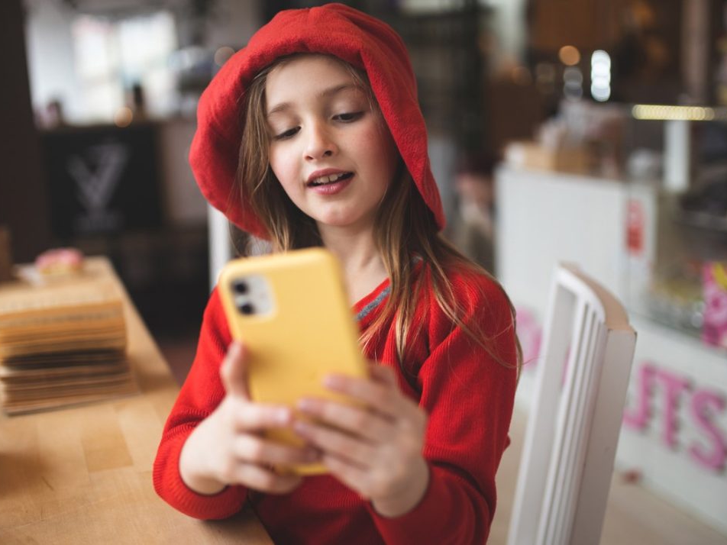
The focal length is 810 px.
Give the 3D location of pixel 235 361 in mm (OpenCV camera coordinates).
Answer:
(-98, 68, 621)

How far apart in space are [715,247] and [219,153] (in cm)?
185

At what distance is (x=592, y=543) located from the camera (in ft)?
3.37

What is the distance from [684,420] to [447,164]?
3.62 meters

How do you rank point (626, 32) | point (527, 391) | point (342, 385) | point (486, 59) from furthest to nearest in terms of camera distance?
1. point (486, 59)
2. point (626, 32)
3. point (527, 391)
4. point (342, 385)

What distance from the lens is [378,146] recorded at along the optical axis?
983 millimetres

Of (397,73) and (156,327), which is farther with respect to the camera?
(156,327)

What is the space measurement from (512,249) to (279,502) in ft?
8.45

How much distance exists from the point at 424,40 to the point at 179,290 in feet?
8.02

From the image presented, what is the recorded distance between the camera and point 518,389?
3345mm

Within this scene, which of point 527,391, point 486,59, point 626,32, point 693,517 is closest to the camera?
point 693,517

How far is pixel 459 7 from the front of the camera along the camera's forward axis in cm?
555

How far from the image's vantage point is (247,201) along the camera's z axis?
3.74 feet

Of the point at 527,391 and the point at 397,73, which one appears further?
the point at 527,391

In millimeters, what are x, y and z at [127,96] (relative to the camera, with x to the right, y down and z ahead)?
(-1628, -1216, 5578)

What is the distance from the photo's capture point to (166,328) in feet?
16.1

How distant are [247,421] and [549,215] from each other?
2.63 m

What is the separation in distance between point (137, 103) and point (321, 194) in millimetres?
4873

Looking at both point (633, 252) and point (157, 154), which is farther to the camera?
point (157, 154)

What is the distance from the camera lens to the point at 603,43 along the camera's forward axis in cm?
476

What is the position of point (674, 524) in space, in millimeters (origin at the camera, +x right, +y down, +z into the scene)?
(898, 726, 2341)

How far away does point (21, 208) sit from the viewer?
10.0ft

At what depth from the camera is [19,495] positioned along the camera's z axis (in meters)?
1.00
